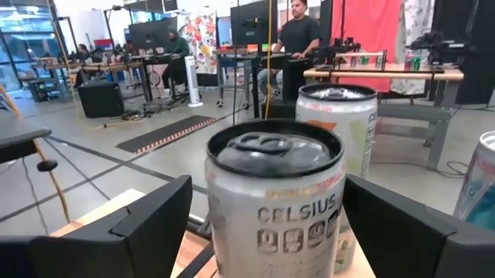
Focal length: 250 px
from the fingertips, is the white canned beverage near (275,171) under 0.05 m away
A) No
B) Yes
B
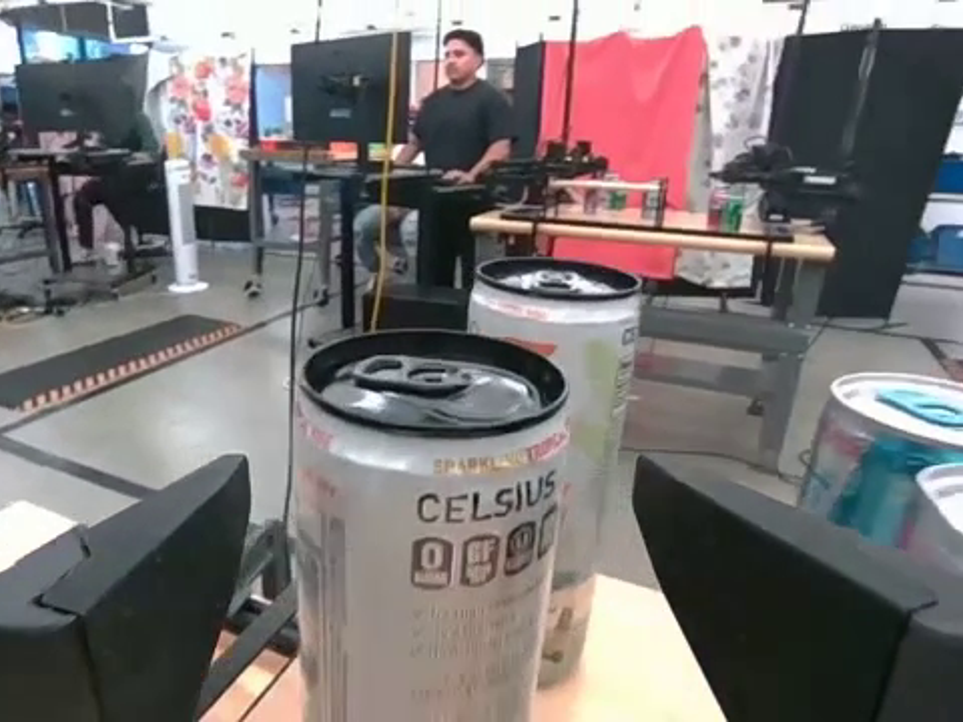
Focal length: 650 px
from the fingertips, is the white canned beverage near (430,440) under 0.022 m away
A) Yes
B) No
A
